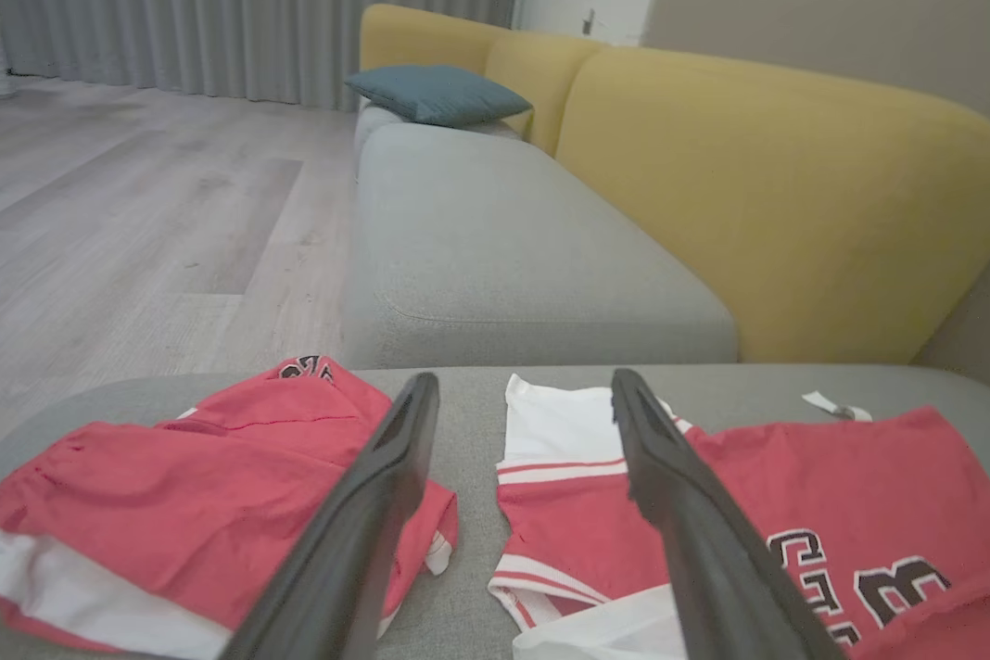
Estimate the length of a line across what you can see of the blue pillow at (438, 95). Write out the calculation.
Actual size ≈ 64.9 cm
Endpoints: (346, 82), (530, 108)
Size in the image = √((530 - 346)² + (108 - 82)²) = 186 px
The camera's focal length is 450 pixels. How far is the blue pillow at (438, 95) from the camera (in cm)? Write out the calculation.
Distance from the camera = focal length × actual size / size in the image = 450 × 64.9 / 186 = 157.0 cm
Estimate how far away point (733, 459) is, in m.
0.34
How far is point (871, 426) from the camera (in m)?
0.41
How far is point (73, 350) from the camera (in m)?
0.83
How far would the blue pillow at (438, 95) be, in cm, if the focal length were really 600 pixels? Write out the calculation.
Distance from the camera = focal length × actual size / size in the image = 600 × 64.9 / 186 = 209.4 cm
